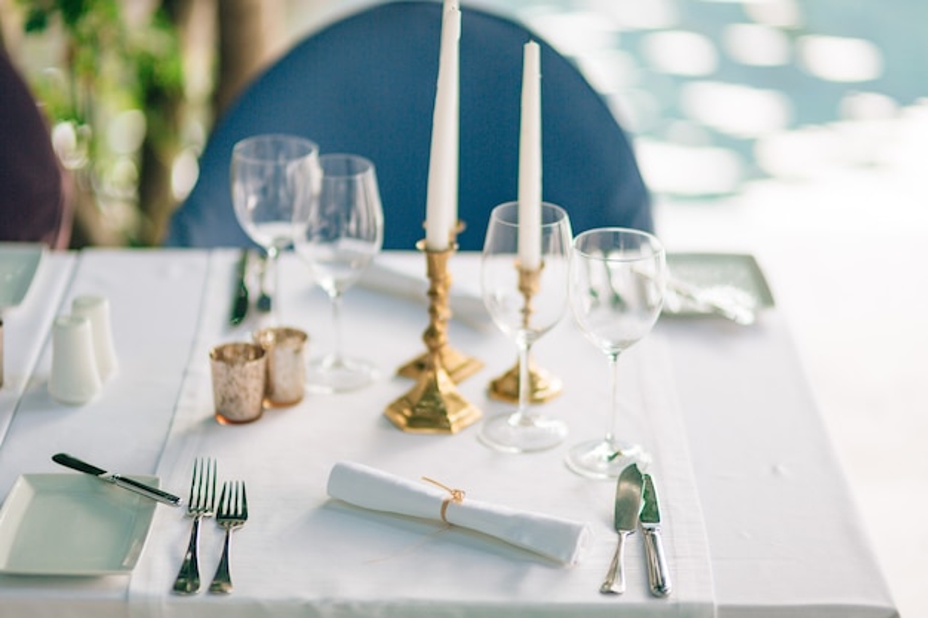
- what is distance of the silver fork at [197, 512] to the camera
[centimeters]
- About 158.0 centimeters.
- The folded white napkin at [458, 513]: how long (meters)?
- About 0.200 meters.
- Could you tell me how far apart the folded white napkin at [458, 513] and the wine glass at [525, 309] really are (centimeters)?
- About 19.7 centimeters.
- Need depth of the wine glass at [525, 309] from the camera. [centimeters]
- About 166.6 centimeters.
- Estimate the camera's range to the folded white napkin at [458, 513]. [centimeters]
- About 155.9 centimeters.
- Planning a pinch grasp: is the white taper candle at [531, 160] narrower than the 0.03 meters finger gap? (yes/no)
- Yes.
